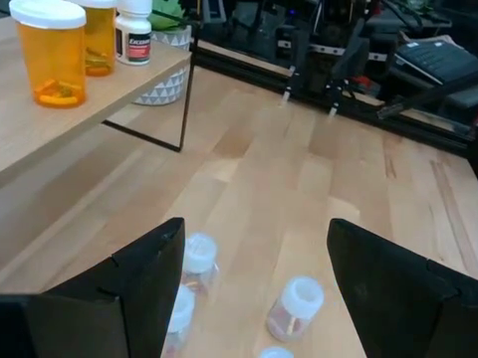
the small white-capped bottle @ 300,301 sideways correction: right by 0.051m
the small white-capped bottle @ 300,301 forward separation from fingertips along the approach axis: 0.117m
gripper tip distance to the white cap @ 46,19: 0.196m
EE-frame vertical error the small white-capped bottle @ 300,301: down by 0.126m
